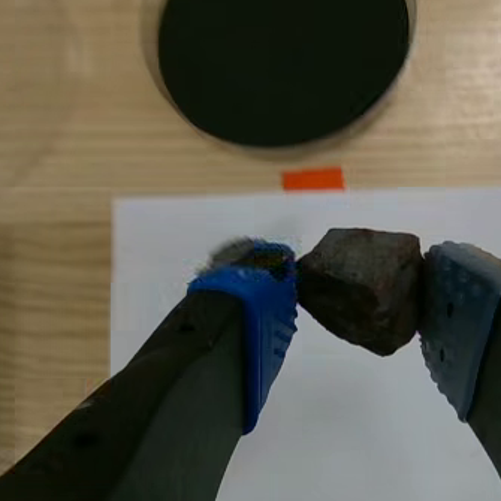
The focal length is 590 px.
Prompt: Estimate the chunky dark brown rock at pixel (359, 277)'s real width, not how big it looks in the image. Answer in centimeters.
Response: 2.7

Prompt: Estimate how far from the lens the chunky dark brown rock at pixel (359, 277) is. Answer in centimeters.
Response: 12.1

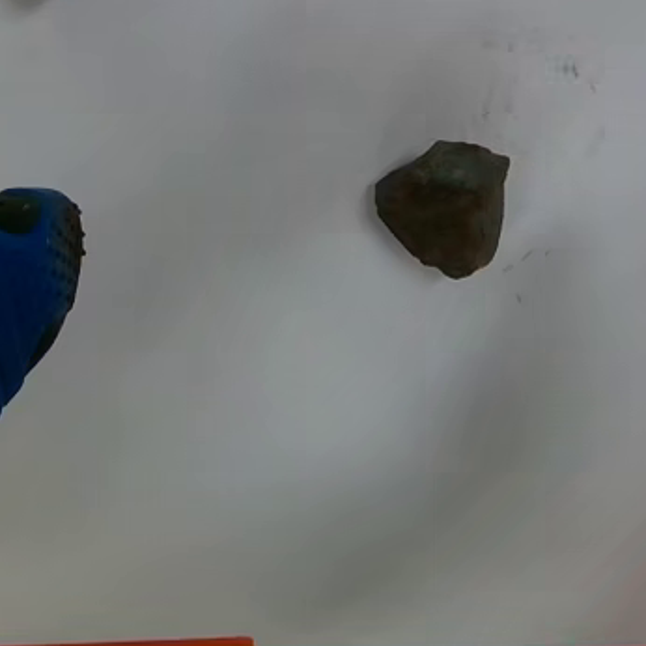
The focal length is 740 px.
Prompt: Estimate the dark brown mineral at pixel (441, 202)'s real width, not how big it looks in the image. Answer in centimeters.
Response: 2.4

Prompt: Estimate how far from the lens the dark brown mineral at pixel (441, 202) is. Answer in centimeters.
Response: 13.2

